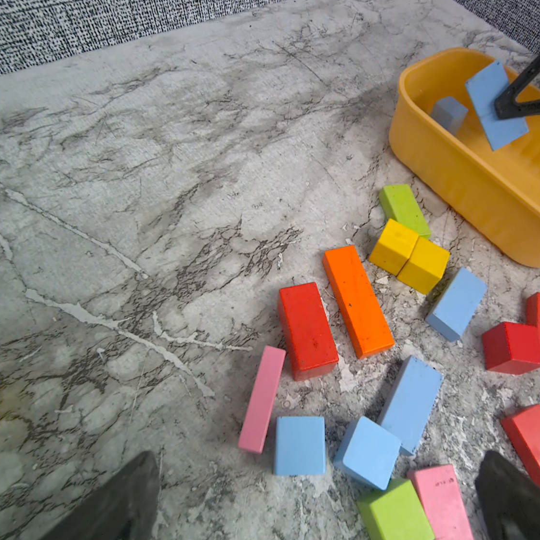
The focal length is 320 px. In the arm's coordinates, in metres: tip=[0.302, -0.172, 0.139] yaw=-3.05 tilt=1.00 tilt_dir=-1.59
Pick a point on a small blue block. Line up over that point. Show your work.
Small blue block: at (300, 430)
Going straight down, the gripper lands at: (281, 473)
Error right in the picture ≈ 0.011 m
Error up in the picture ≈ 0.021 m
Picture right, in the arm's axes = (cos(yaw), sin(yaw)) = (cos(-3.05), sin(-3.05)) = (-0.996, -0.091)
Picture up, in the arm's axes = (-sin(yaw), cos(yaw)) = (0.091, -0.996)
Move = error right × picture right + error up × picture up = 0.011 × (-0.996, -0.091) + 0.021 × (0.091, -0.996) = (-0.009, -0.022) m
Target = tip + move = (0.302, -0.172) + (-0.009, -0.022) = (0.293, -0.194) m
Distance to move = √((-0.009)² + (-0.022)²) = 0.024 m
Already lined up (within 0.02 m)? 0.024 ≥ 0.02, so no
